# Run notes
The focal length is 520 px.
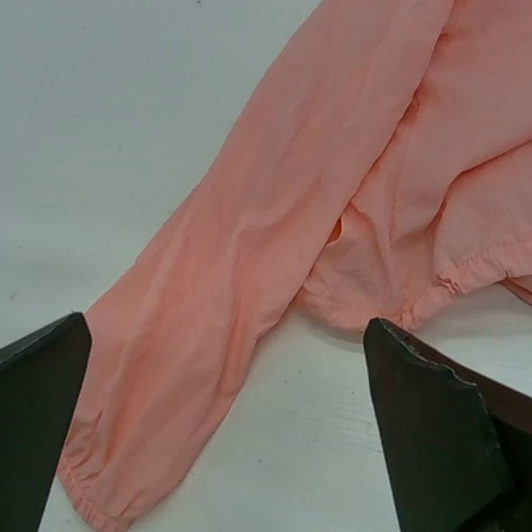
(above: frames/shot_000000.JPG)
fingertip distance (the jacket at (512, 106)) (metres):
0.25
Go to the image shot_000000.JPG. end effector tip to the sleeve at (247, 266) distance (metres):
0.18
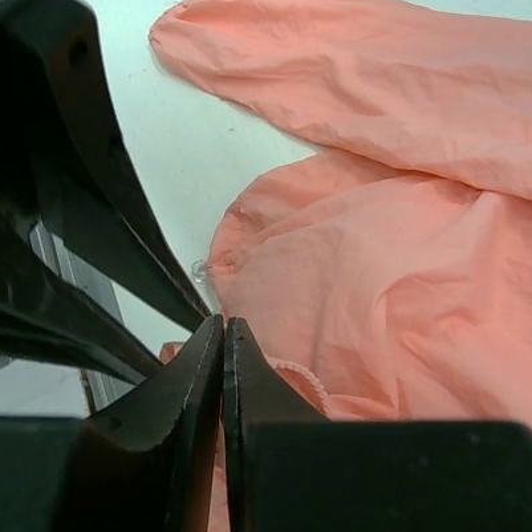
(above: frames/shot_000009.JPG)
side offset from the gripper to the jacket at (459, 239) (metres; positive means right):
0.11
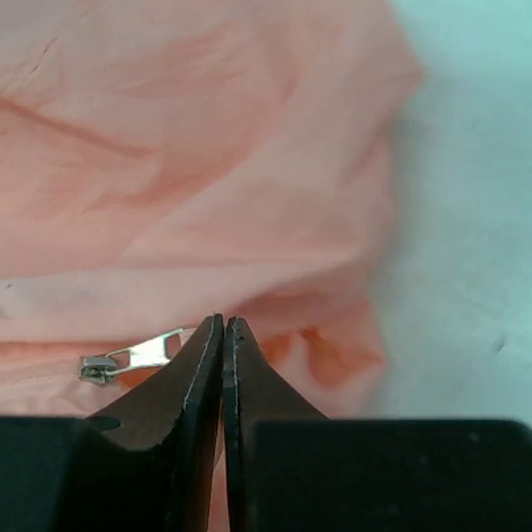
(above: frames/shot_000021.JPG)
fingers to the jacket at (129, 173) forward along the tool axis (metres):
0.12
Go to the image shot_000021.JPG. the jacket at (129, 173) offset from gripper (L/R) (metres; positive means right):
-0.05
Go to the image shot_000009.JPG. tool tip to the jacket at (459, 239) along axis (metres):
0.09
